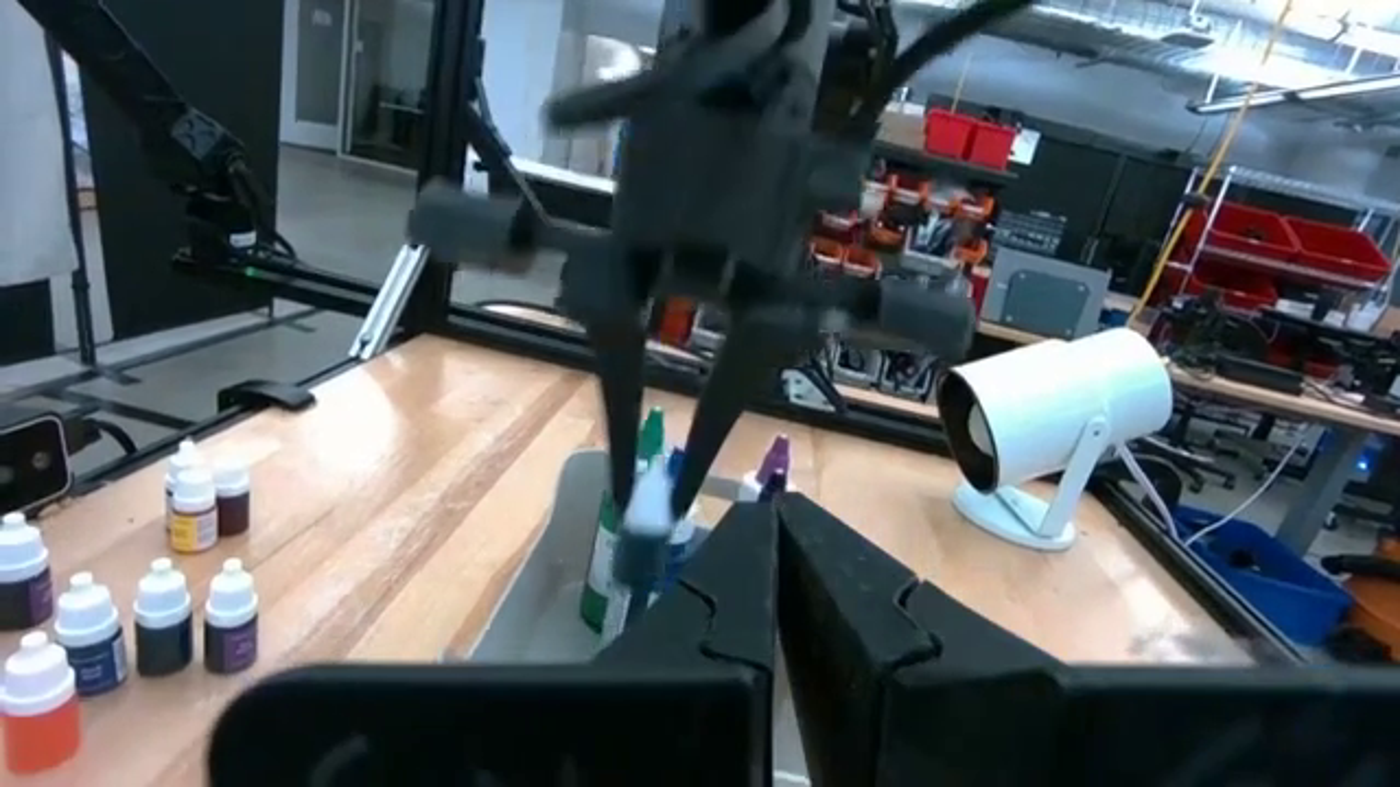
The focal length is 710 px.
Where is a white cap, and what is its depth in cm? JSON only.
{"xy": [51, 689], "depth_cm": 23.4}
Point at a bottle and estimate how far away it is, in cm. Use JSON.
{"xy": [84, 626], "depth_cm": 26.0}
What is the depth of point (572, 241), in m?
0.224
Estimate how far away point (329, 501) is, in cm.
42.5
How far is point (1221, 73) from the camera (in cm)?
370.5
